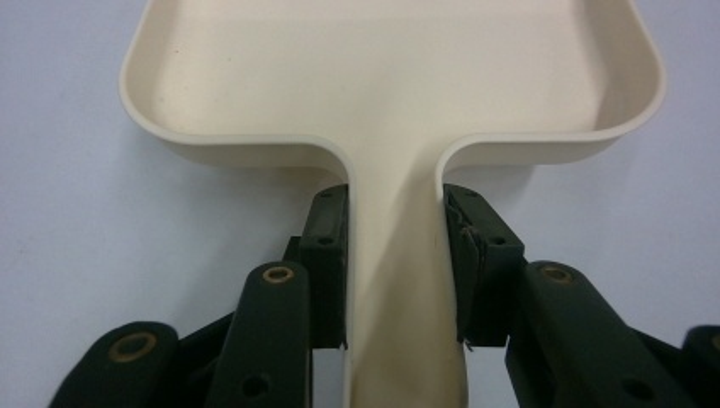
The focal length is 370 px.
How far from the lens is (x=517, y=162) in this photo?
0.120 meters

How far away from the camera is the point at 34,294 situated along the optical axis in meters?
0.143

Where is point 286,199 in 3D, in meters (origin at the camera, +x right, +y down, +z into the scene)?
(-0.030, -0.002, 0.152)

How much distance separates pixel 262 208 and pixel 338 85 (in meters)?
0.058

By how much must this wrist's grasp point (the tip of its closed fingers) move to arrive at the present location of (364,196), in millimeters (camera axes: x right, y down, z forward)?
(-9, -9, 4)

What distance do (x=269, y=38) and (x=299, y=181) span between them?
6.0 cm

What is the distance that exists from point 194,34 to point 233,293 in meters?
0.106

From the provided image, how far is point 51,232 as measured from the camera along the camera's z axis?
0.150 m

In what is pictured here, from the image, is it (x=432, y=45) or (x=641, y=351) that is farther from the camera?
(x=432, y=45)

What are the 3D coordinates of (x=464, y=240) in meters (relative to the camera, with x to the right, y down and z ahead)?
(0.024, 0.008, 0.082)

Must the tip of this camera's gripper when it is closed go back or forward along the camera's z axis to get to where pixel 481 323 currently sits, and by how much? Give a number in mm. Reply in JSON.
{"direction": "back", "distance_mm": 35}

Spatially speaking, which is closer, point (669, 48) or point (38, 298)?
point (38, 298)

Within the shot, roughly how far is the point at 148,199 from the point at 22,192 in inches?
2.15

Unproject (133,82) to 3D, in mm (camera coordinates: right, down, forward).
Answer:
(-68, -37, 111)

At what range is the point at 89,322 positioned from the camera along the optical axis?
140mm

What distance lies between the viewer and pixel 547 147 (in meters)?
0.102

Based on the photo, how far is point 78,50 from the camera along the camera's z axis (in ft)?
0.569

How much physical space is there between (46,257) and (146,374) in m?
0.135

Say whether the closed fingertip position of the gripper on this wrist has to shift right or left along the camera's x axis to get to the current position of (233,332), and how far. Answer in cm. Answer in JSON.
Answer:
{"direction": "left", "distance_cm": 3.0}

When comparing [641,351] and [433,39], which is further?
[433,39]

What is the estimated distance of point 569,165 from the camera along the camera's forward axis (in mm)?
156

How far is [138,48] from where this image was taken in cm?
11.8

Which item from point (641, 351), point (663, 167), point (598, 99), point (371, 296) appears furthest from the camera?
point (663, 167)

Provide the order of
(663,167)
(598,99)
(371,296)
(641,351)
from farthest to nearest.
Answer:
(663,167)
(598,99)
(371,296)
(641,351)

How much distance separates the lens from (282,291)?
6.7 cm

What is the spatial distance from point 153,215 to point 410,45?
0.126 m

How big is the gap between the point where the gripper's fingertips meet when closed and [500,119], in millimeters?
59
